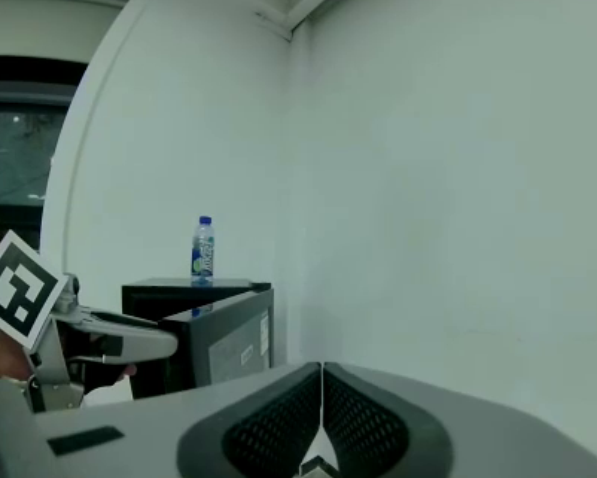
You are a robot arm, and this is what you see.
What's the camera depth reading for pixel x=323, y=377?
Looks like 97mm.

Is the separation between pixel x=466, y=335 and the camera under 200mm? Yes or no?
No.

depth of pixel x=250, y=420
About 60mm.

Let me check the distance from pixel x=250, y=420 to pixel x=346, y=267.
The distance is about 825mm.

For pixel x=472, y=297 and pixel x=346, y=267, whose distance to the camera is larger?
Looks like pixel x=346, y=267.

Of pixel x=390, y=307 and pixel x=264, y=267, which has the smaller depth?
Pixel x=390, y=307 is closer.

